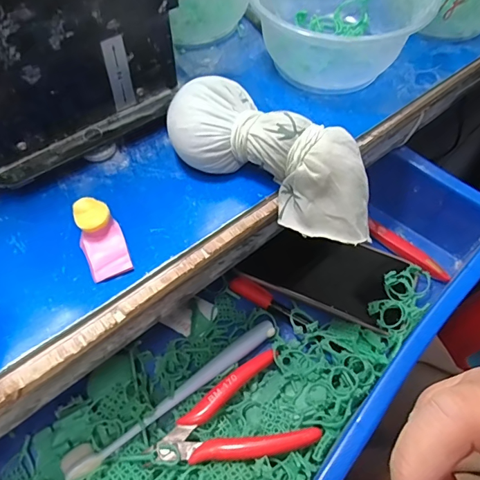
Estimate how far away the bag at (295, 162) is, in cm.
26.2
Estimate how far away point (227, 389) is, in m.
0.30
